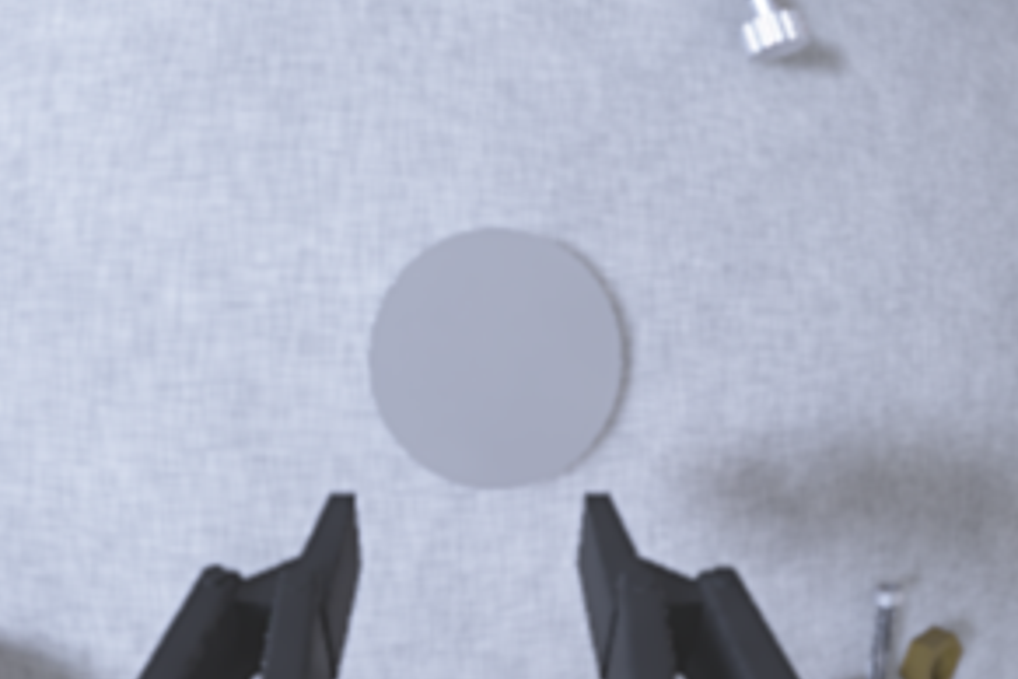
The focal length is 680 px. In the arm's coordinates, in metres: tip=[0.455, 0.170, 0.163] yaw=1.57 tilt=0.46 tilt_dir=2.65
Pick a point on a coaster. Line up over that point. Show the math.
Coaster: at (495, 358)
Spot straight below the gripper: (412, 467)
Gap right in the picture ≈ 0.028 m
Gap up in the picture ≈ 0.036 m
Picture right, in the arm's axes = (cos(yaw), sin(yaw)) = (cos(1.57), sin(1.57)) = (0.001, 1.000)
Picture up, in the arm's axes = (-sin(yaw), cos(yaw)) = (-1.000, 0.001)
Move = gap right * picture right + gap up * picture up = 0.028 * (0.001, 1.000) + 0.036 * (-1.000, 0.001) = (-0.036, 0.028) m
New position = tip + move = (0.455, 0.170) + (-0.036, 0.028) = (0.419, 0.198) m
Length of the move = sqrt((-0.036)^2 + 0.028^2) = 0.046 m
Already lined up (within 0.02 m)? 0.046 >= 0.02, so no
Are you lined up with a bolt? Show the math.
Bolt: at (771, 22)
Spot straight below the gripper: (412, 467)
Gap right in the picture ≈ 0.140 m
Gap up in the picture ≈ 0.167 m
Picture right, in the arm's axes = (cos(yaw), sin(yaw)) = (cos(1.57), sin(1.57)) = (0.001, 1.000)
Picture up, in the arm's axes = (-sin(yaw), cos(yaw)) = (-1.000, 0.001)
Move = gap right * picture right + gap up * picture up = 0.140 * (0.001, 1.000) + 0.167 * (-1.000, 0.001) = (-0.167, 0.140) m
New position = tip + move = (0.455, 0.170) + (-0.167, 0.140) = (0.288, 0.310) m
Length of the move = sqrt((-0.167)^2 + 0.140^2) = 0.218 m
Lined up (within 0.02 m)? 0.218 >= 0.02, so no
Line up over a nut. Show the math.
Nut: at (921, 659)
Spot straight below the gripper: (412, 467)
Gap right in the picture ≈ 0.248 m
Gap up in the picture ≈ -0.122 m
Picture right, in the arm's axes = (cos(yaw), sin(yaw)) = (cos(1.57), sin(1.57)) = (0.001, 1.000)
Picture up, in the arm's axes = (-sin(yaw), cos(yaw)) = (-1.000, 0.001)
Move = gap right * picture right + gap up * picture up = 0.248 * (0.001, 1.000) + (-0.122) * (-1.000, 0.001) = (0.122, 0.248) m
New position = tip + move = (0.455, 0.170) + (0.122, 0.248) = (0.577, 0.418) m
Length of the move = sqrt(0.122^2 + 0.248^2) = 0.276 m
Already lined up (within 0.02 m)? 0.276 >= 0.02, so no
